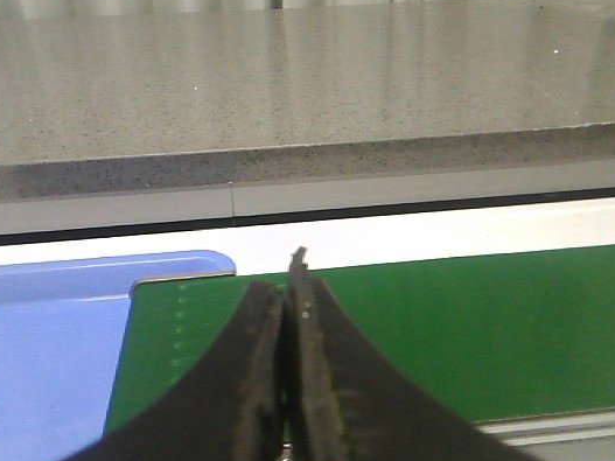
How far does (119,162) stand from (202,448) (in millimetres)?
540

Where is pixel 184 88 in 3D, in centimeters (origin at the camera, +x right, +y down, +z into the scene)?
(-16.1, -18.7, 73.5)

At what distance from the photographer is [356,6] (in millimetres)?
1152

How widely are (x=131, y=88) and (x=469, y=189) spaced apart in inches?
17.55

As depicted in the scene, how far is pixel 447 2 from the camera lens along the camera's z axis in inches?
44.91

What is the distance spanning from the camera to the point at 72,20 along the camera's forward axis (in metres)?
1.052

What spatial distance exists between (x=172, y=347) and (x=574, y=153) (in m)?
0.475

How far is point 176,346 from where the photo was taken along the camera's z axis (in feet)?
1.271

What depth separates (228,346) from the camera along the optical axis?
0.090 meters

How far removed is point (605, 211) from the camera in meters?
0.646

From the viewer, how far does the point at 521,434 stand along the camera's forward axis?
34.4cm

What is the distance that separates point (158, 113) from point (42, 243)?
192mm

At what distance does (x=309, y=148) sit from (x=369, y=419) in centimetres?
52.8

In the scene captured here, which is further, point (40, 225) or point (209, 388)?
point (40, 225)

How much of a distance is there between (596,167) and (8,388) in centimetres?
61.6

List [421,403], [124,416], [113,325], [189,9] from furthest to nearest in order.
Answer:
[189,9] > [113,325] > [124,416] > [421,403]

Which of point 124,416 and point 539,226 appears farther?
point 539,226

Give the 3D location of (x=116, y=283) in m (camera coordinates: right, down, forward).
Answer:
(-0.175, 0.048, 0.524)

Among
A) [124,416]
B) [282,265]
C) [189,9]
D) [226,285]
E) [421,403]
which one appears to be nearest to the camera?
[421,403]

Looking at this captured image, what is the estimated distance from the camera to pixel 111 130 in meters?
0.620

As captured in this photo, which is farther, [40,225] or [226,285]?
[40,225]

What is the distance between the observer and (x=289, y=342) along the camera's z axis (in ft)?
0.353

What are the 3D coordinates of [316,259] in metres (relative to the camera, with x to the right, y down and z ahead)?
(0.009, 0.029, 0.578)
